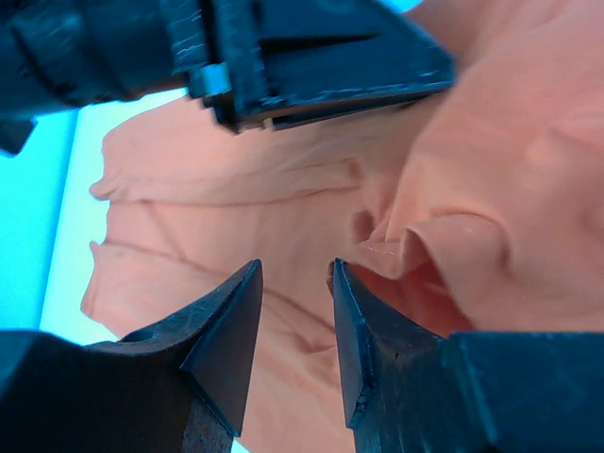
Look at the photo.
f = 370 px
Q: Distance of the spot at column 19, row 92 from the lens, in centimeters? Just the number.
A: 14.3
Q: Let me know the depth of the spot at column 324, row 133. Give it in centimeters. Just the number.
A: 22.3
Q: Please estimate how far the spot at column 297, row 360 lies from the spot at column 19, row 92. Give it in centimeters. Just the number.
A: 17.7
